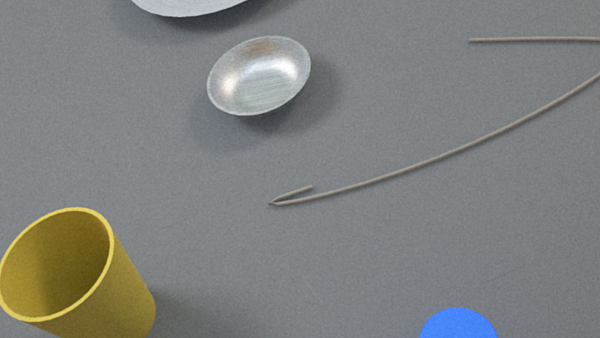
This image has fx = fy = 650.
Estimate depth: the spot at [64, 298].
That's 51.1 centimeters.
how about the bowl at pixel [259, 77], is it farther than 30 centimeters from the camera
Yes.
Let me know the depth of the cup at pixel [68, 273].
It's about 51.2 centimeters away.
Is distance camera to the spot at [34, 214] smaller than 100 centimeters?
Yes.
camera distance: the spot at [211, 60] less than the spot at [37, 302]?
No.
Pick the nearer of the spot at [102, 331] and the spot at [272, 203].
Closer: the spot at [102, 331]
